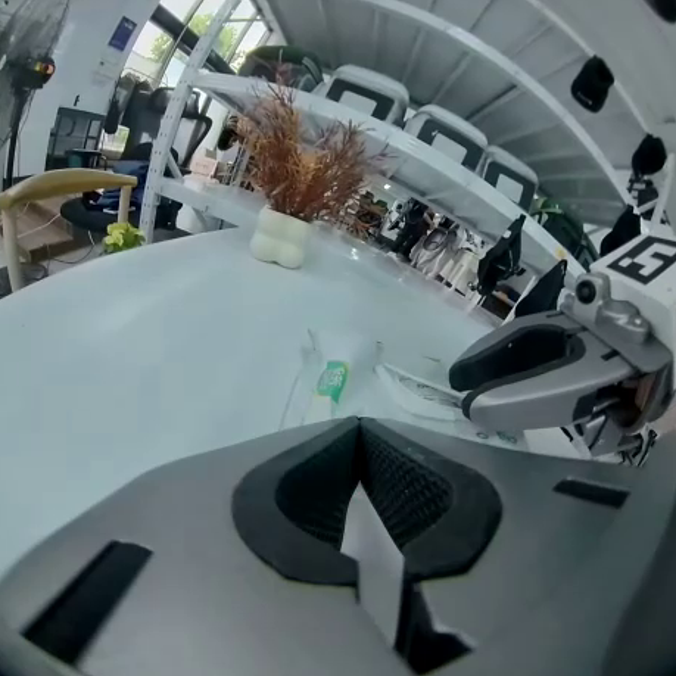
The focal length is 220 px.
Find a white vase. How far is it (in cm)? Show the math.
Location: (279, 240)
Edge pixels: (255, 231), (304, 246)
Apparent span = sqrt((304 - 255)^2 + (246 - 231)^2) = 51 px
Real span: about 8.0 cm
Depth = focal length * real span / apparent span = 220 * 8.0 / 51 = 34.5 cm
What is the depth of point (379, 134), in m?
0.486
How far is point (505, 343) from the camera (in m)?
0.148
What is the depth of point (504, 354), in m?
0.150
